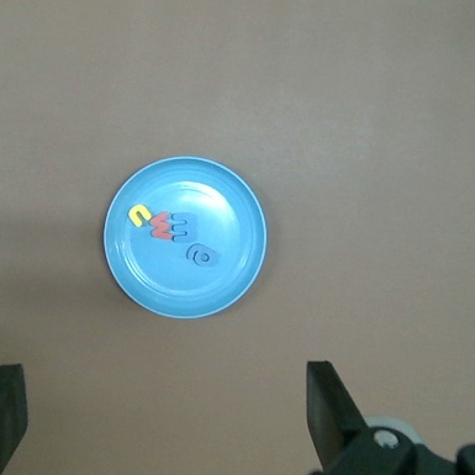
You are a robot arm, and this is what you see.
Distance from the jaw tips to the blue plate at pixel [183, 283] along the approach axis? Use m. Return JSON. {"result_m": 0.428}
